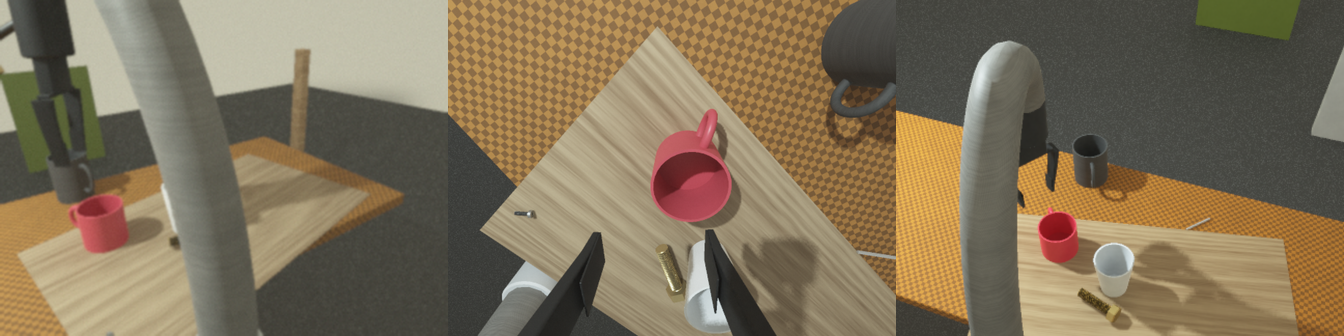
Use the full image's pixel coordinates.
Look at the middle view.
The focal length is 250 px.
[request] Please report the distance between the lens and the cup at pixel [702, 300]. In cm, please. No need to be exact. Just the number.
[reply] 35
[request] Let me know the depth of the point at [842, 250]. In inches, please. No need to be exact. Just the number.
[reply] 15
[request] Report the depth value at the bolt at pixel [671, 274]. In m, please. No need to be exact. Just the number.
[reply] 0.38
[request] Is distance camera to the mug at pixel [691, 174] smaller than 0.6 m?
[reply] yes
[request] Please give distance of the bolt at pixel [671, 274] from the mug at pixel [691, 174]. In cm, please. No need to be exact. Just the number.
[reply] 16
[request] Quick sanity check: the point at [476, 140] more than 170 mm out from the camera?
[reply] yes
